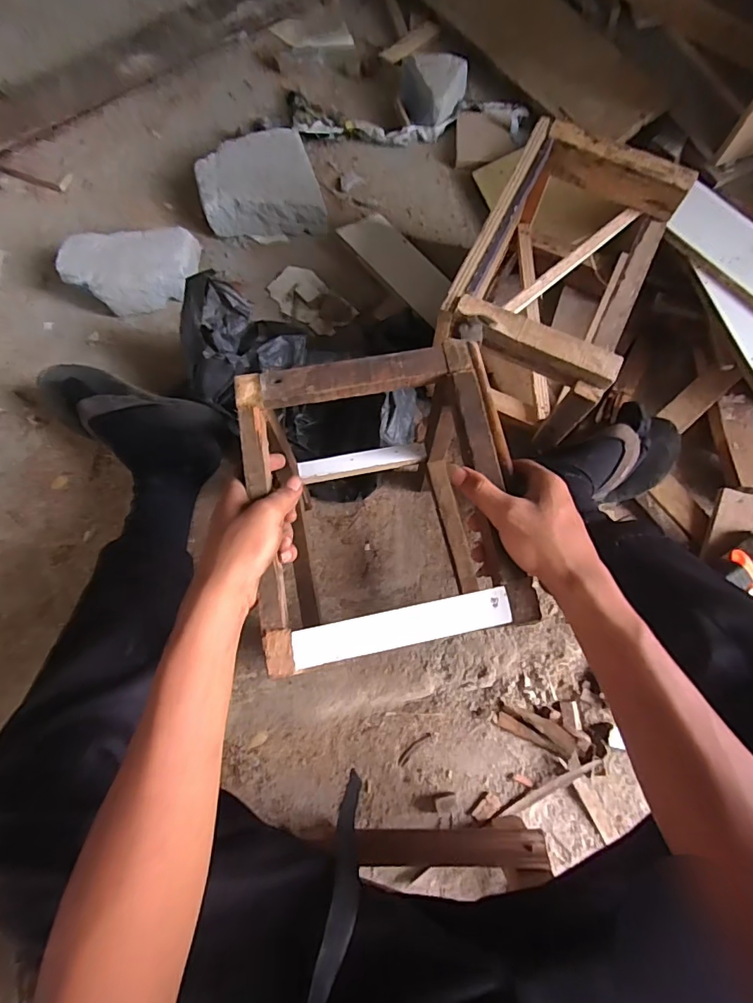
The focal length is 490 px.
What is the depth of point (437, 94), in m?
0.91
